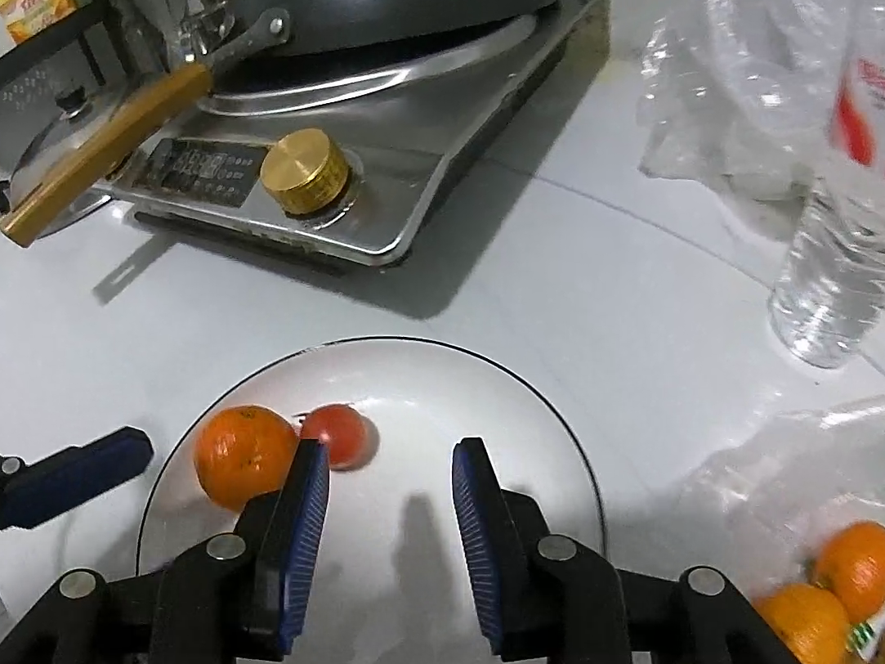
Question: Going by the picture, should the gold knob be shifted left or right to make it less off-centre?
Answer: right

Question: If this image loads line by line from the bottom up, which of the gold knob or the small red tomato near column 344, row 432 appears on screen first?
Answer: the small red tomato

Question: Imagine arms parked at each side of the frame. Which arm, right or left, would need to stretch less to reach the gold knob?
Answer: left

